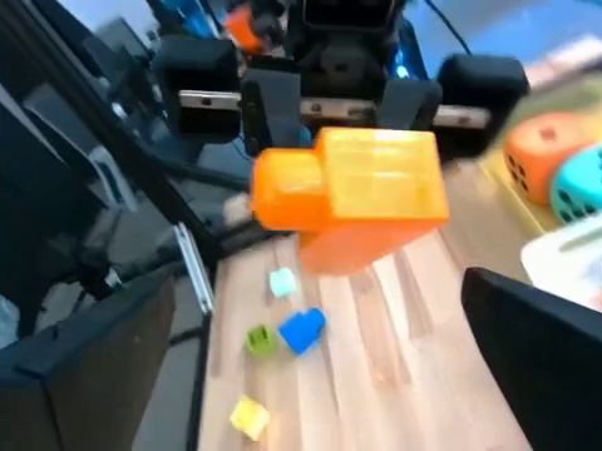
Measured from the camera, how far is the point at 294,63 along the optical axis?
0.20m

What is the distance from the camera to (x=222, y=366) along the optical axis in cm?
57.6

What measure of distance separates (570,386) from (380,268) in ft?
1.65

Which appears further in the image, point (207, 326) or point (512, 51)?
point (512, 51)

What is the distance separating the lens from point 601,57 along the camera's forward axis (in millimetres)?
645

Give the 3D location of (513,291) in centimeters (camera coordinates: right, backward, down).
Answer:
(4.6, -9.0, 1.4)

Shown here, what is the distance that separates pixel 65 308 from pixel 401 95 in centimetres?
298.2

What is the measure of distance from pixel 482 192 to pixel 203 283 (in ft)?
1.50

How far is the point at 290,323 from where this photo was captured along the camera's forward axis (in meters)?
0.53

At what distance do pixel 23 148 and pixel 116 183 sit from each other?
1490 mm

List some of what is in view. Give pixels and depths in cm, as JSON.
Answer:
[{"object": "block", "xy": [355, 188], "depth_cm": 11.8}, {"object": "orange die", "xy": [549, 149], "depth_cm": 47.7}]

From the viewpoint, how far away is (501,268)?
490mm

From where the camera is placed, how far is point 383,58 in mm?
209

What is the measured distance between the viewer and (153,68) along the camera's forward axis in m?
0.19

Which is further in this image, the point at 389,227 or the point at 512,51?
the point at 512,51

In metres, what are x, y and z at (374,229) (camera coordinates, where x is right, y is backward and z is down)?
(0.021, -0.120, 0.001)

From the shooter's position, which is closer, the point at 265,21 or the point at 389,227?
the point at 389,227

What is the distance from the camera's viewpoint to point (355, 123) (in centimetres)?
22.3
